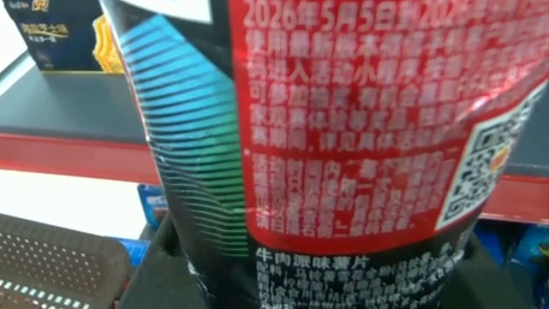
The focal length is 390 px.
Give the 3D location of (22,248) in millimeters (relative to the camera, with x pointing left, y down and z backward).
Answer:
(218, 81, -341)

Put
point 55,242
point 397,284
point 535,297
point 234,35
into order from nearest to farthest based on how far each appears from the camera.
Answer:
point 234,35
point 397,284
point 55,242
point 535,297

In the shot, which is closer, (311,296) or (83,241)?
(311,296)

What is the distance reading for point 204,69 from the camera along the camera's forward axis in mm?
45

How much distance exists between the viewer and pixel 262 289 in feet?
0.209

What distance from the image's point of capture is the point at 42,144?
377mm

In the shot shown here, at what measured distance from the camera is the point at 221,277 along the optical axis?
0.066m

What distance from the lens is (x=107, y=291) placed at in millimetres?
311

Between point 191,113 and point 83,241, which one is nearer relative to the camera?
point 191,113

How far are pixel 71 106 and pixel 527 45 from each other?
1.411 feet

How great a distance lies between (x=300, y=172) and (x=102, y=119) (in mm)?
378

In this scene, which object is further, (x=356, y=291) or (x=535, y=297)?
(x=535, y=297)

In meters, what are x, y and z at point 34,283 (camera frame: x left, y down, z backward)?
(0.217, 0.117, -0.358)

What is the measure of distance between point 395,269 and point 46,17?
17.65 inches

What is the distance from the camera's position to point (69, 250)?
32.8cm

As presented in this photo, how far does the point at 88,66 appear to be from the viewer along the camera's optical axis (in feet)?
1.417

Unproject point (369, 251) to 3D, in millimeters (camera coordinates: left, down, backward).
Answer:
(-14, 14, -57)

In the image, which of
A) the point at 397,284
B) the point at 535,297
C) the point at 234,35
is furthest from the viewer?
the point at 535,297

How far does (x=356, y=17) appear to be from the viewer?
3.9cm

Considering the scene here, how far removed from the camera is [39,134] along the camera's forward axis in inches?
14.79

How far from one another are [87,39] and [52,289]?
0.246 m

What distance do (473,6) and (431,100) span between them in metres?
0.010

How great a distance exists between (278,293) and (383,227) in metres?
0.021
